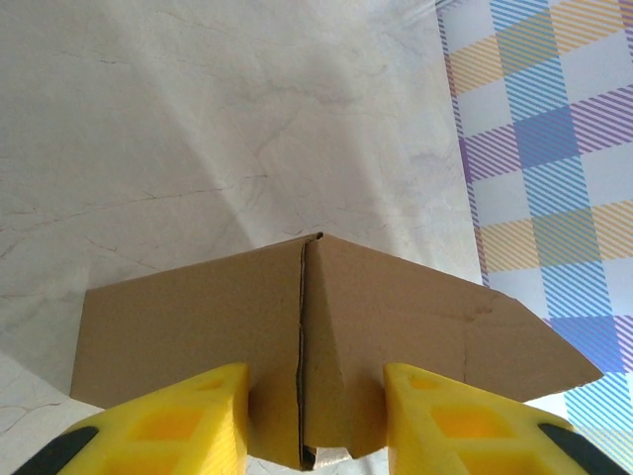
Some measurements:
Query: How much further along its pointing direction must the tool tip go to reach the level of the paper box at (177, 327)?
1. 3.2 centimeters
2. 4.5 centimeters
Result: 1
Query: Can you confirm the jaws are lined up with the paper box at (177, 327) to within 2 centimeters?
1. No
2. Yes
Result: 1
